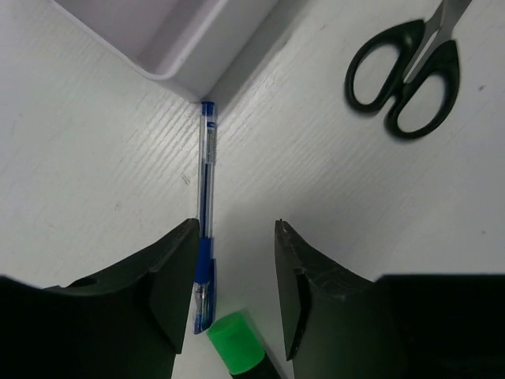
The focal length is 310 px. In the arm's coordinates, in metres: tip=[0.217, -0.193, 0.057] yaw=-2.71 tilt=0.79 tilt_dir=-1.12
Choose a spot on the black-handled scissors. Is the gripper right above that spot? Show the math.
Black-handled scissors: pixel (409, 37)
Going straight down, the gripper lands at: (240, 211)
Offset right in the picture ≈ 0.098 m
Offset up in the picture ≈ 0.102 m
Picture right, in the arm's axes = (cos(yaw), sin(yaw)) = (cos(-2.71), sin(-2.71)) = (-0.908, -0.418)
Picture up, in the arm's axes = (-sin(yaw), cos(yaw)) = (0.418, -0.908)
Move = offset right × picture right + offset up × picture up = 0.098 × (-0.908, -0.418) + 0.102 × (0.418, -0.908) = (-0.046, -0.134) m
New position = tip + move = (0.217, -0.193) + (-0.046, -0.134) = (0.171, -0.327) m
Distance to move = √((-0.046)² + (-0.134)²) = 0.142 m
Lined up (within 0.02 m)? 0.142 ≥ 0.02, so no
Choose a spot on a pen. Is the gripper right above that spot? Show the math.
Pen: pixel (203, 287)
Going straight down, the gripper lands at: (240, 211)
Offset right in the picture ≈ -0.023 m
Offset up in the picture ≈ -0.049 m
Picture right, in the arm's axes = (cos(yaw), sin(yaw)) = (cos(-2.71), sin(-2.71)) = (-0.908, -0.418)
Picture up, in the arm's axes = (-sin(yaw), cos(yaw)) = (0.418, -0.908)
Move = offset right × picture right + offset up × picture up = -0.023 × (-0.908, -0.418) + (-0.049) × (0.418, -0.908) = (0.000, 0.054) m
New position = tip + move = (0.217, -0.193) + (0.000, 0.054) = (0.217, -0.139) m
Distance to move = √(0.000² + 0.054²) = 0.054 m
Lined up (within 0.02 m)? 0.054 ≥ 0.02, so no
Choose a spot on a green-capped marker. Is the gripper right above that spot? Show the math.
Green-capped marker: pixel (230, 335)
Going straight down, the gripper lands at: (240, 211)
Offset right in the picture ≈ -0.005 m
Offset up in the picture ≈ -0.077 m
Picture right, in the arm's axes = (cos(yaw), sin(yaw)) = (cos(-2.71), sin(-2.71)) = (-0.908, -0.418)
Picture up, in the arm's axes = (-sin(yaw), cos(yaw)) = (0.418, -0.908)
Move = offset right × picture right + offset up × picture up = -0.005 × (-0.908, -0.418) + (-0.077) × (0.418, -0.908) = (-0.028, 0.072) m
New position = tip + move = (0.217, -0.193) + (-0.028, 0.072) = (0.189, -0.121) m
Distance to move = √((-0.028)² + 0.072²) = 0.077 m
Lined up (within 0.02 m)? 0.077 ≥ 0.02, so no
